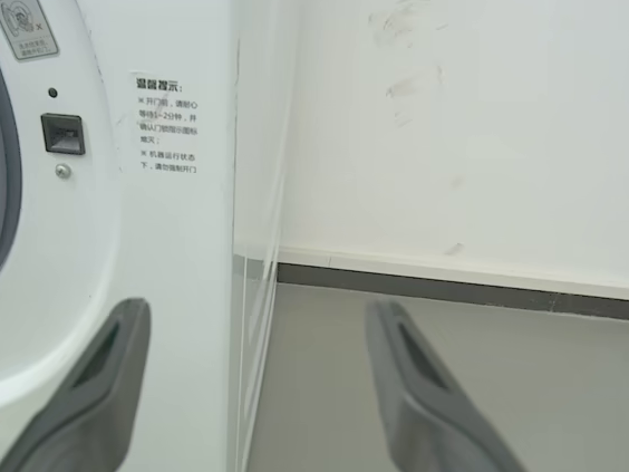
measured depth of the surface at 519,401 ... 816 millimeters.
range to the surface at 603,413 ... 810 millimeters.
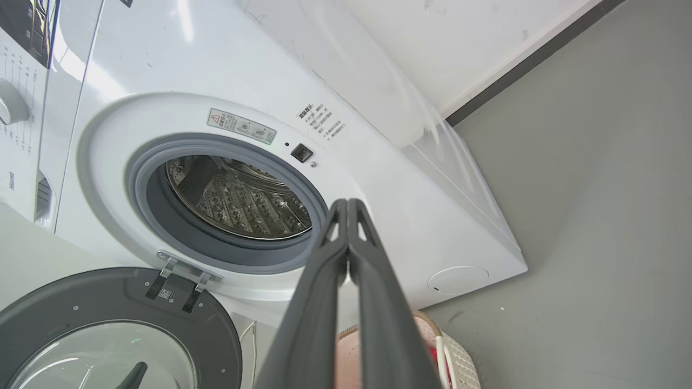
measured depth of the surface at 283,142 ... 344 millimeters.
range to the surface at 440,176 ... 390 millimeters.
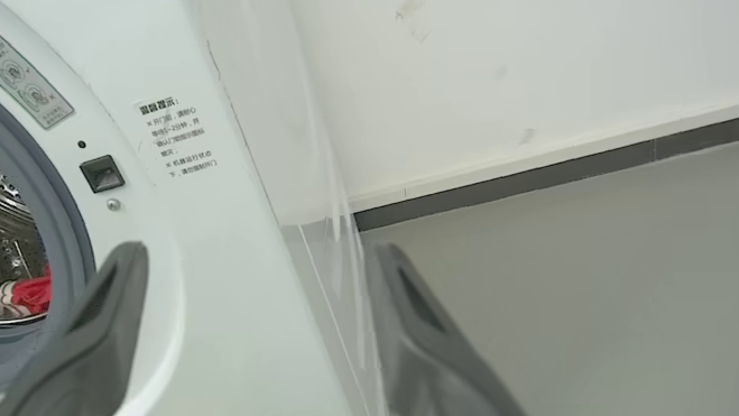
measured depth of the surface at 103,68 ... 268 millimeters.
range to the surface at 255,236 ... 332 millimeters.
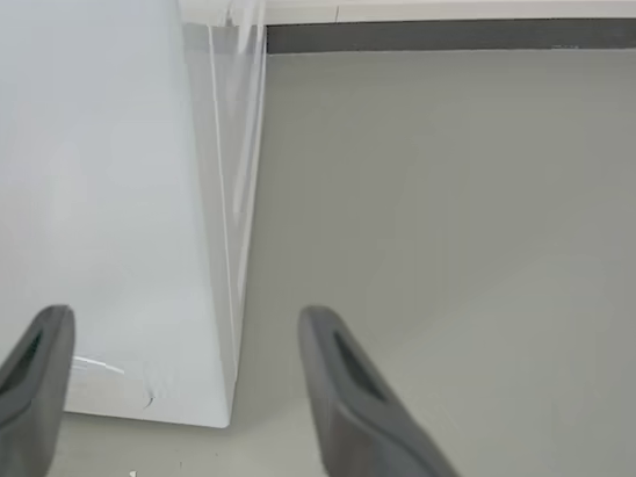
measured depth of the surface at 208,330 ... 338 millimeters.
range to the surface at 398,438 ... 84 millimeters.
